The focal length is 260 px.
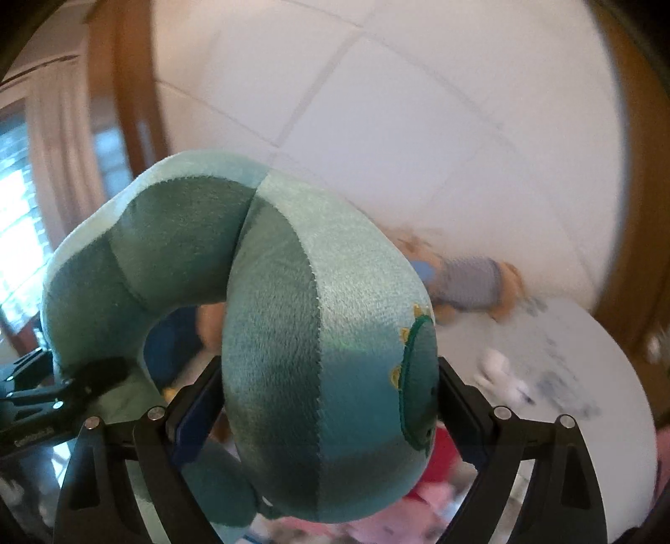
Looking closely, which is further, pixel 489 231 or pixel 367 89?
pixel 489 231

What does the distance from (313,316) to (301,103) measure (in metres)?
0.690

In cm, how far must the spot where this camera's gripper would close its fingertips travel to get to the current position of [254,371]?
6.1

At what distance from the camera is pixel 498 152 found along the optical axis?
46.7 centimetres

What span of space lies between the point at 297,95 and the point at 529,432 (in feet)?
2.460

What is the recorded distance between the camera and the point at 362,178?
0.630 meters

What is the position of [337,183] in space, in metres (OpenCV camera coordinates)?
(0.020, -0.276, 0.658)

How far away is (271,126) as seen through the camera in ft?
2.003

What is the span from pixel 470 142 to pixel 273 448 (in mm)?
673

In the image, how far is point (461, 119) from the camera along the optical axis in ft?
1.504

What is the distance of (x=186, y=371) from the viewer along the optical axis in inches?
22.56

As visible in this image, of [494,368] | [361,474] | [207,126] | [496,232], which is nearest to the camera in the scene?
[361,474]

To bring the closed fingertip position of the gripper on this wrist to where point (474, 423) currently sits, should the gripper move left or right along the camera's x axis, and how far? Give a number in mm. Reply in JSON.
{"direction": "right", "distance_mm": 46}

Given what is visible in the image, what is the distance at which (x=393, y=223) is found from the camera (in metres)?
0.671

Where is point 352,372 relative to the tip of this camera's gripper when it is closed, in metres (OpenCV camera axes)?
(0.005, -0.012, -0.059)

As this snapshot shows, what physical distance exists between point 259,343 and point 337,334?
0.080ft

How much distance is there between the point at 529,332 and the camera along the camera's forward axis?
493 millimetres

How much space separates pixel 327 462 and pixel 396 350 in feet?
0.137

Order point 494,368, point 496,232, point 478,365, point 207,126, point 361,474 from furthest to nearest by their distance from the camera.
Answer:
point 207,126 > point 496,232 > point 478,365 > point 494,368 > point 361,474

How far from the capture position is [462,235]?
24.37 inches

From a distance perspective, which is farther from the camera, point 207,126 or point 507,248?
point 207,126

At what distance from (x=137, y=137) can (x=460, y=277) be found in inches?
43.82

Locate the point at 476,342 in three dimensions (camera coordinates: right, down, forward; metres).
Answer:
(0.337, 0.131, 0.516)

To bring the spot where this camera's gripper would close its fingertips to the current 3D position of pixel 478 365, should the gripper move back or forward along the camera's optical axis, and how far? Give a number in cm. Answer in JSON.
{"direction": "forward", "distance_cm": 33.3}

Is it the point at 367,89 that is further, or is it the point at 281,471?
the point at 367,89

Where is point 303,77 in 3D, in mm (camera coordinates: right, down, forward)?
(-70, -543, 507)

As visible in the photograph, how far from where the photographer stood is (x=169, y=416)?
0.065m
